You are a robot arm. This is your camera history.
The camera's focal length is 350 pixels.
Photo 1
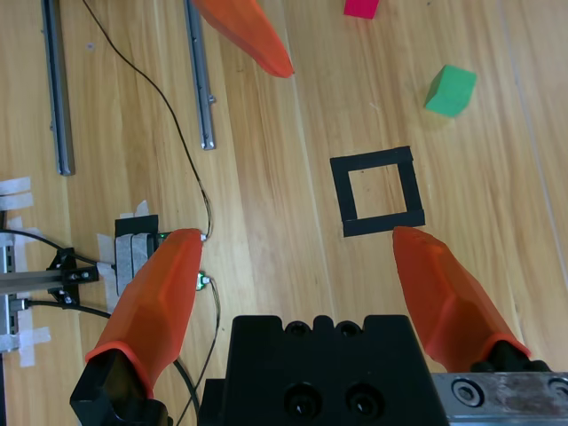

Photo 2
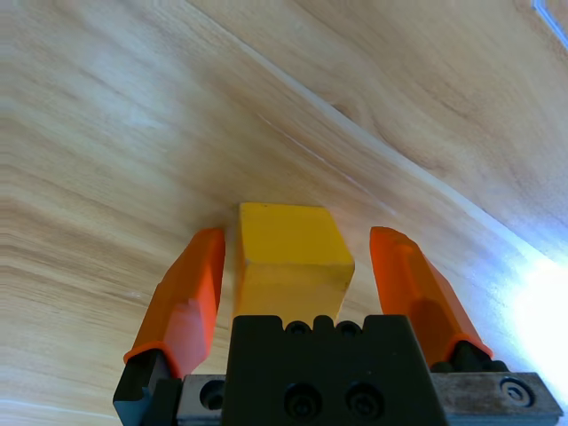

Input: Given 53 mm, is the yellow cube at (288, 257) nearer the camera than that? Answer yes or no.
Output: No
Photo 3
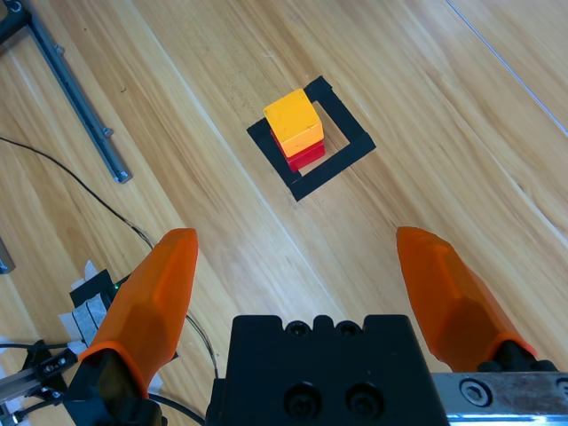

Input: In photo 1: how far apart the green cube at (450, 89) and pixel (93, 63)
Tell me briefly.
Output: That's roughly 459 mm.
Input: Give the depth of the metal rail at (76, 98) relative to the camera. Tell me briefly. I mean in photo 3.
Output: About 415 mm from the camera.
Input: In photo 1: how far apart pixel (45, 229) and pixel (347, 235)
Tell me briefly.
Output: I'd say 385 mm.
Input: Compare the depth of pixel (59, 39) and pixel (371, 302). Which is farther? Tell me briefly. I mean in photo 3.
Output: Pixel (59, 39) lies farther out.
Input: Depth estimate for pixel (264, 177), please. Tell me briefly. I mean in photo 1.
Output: 442 mm.
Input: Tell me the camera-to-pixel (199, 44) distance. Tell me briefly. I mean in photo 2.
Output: I'd estimate 109 mm.
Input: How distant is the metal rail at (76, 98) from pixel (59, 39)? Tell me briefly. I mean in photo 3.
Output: Roughly 99 mm in a straight line.
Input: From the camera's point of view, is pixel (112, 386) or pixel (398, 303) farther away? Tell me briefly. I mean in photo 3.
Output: The more distant is pixel (398, 303).
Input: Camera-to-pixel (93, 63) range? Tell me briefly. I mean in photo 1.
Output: That's 464 mm.
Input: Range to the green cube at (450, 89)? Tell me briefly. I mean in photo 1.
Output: It's 405 mm away.
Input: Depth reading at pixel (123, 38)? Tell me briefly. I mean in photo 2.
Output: I'd say 105 mm.
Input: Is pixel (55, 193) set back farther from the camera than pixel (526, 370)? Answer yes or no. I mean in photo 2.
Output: No
